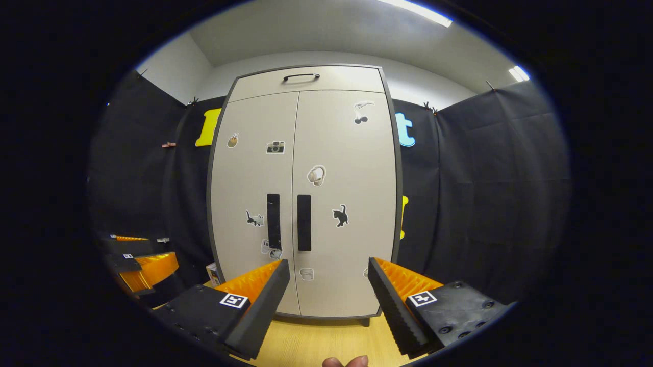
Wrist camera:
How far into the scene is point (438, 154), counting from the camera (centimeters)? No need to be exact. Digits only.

90

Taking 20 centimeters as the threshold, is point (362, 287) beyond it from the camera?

Yep

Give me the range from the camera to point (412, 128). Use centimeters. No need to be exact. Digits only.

94

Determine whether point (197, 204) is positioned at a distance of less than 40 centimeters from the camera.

Nope

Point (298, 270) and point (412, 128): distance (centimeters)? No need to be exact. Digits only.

110

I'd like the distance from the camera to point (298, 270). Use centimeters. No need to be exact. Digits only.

36

